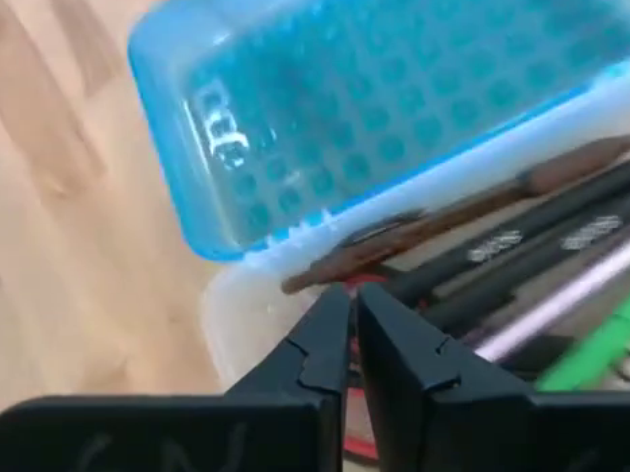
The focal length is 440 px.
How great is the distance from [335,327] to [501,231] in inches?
4.34

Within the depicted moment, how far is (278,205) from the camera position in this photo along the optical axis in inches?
7.89

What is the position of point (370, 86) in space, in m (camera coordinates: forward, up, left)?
(0.202, 0.069, -0.025)

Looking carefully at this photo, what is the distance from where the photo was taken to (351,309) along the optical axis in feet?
0.299

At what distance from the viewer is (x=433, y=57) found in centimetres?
19.6

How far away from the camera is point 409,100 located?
0.639 ft

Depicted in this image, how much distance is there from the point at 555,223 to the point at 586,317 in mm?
36

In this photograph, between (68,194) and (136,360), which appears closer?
(136,360)

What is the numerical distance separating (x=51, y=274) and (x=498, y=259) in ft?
0.723

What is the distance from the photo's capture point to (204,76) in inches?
9.05

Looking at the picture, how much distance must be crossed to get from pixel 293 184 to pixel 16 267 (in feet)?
0.538

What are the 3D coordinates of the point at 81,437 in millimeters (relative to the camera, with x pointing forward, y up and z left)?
(34, -16, 18)

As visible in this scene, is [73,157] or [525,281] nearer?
[525,281]

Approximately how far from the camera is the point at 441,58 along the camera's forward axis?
0.195 meters

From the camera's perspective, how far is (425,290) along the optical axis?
0.540 ft

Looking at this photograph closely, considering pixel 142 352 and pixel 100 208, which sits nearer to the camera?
pixel 142 352

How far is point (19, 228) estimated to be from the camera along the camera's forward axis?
0.812 feet

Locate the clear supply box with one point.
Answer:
(243, 312)
